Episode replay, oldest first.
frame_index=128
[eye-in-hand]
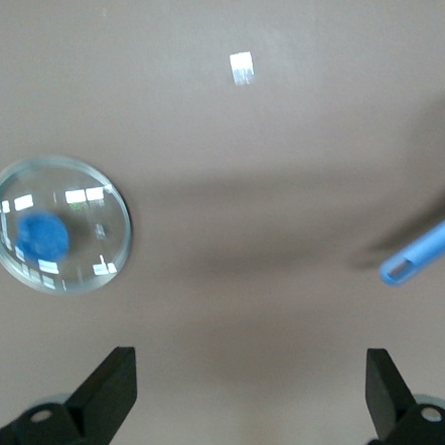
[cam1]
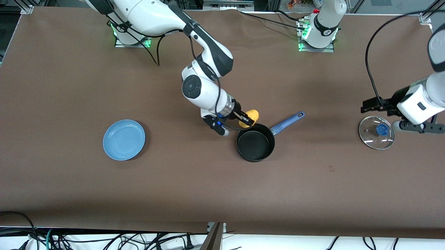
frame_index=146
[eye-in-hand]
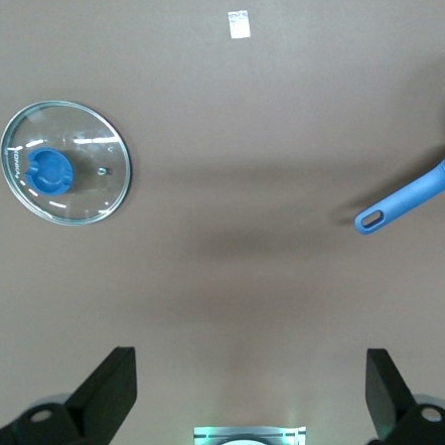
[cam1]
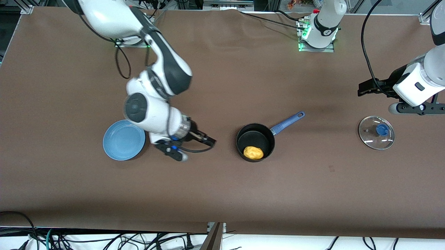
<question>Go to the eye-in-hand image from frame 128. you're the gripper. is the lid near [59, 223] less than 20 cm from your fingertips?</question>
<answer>no</answer>
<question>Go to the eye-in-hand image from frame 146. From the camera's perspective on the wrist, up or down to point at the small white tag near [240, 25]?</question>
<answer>up</answer>
